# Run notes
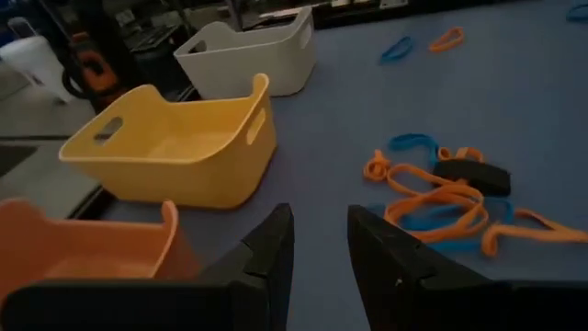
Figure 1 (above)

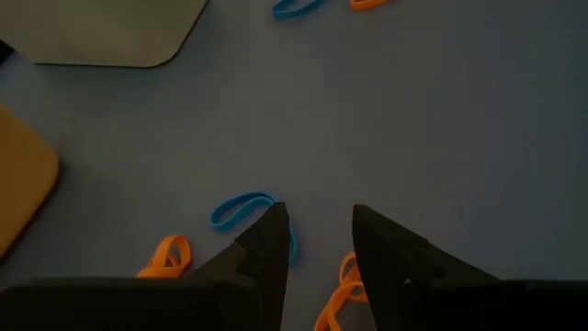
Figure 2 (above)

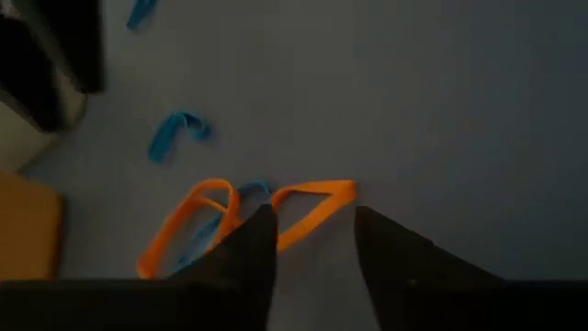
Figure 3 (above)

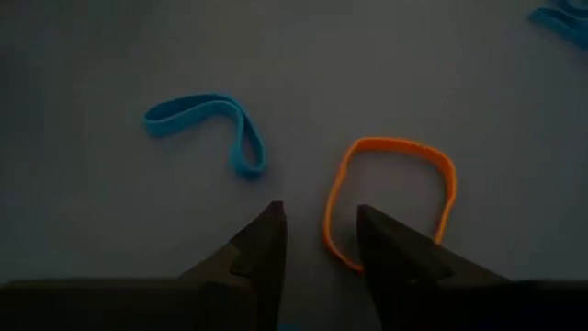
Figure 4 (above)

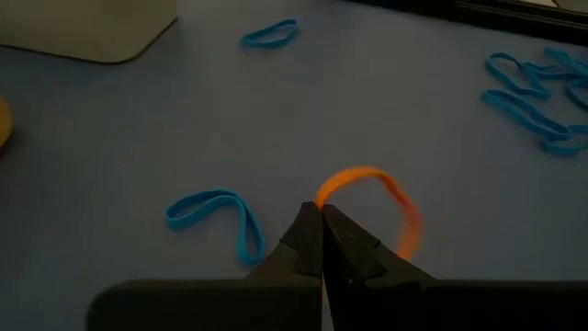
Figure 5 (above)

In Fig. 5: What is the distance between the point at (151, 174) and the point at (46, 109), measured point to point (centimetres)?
10.4

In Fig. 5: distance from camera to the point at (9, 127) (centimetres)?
17.9

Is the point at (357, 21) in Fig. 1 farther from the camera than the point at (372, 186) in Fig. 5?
Yes

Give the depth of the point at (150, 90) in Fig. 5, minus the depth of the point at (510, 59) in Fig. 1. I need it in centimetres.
-13.3

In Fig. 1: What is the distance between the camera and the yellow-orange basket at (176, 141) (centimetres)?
40.5

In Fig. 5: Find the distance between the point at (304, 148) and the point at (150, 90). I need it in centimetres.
13.3

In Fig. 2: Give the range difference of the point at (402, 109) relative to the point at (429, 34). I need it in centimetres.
-3.1

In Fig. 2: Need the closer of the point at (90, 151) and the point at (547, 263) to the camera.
point at (547, 263)

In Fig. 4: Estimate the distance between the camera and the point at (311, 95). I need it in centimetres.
15.3

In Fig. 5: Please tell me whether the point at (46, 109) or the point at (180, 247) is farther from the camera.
point at (46, 109)

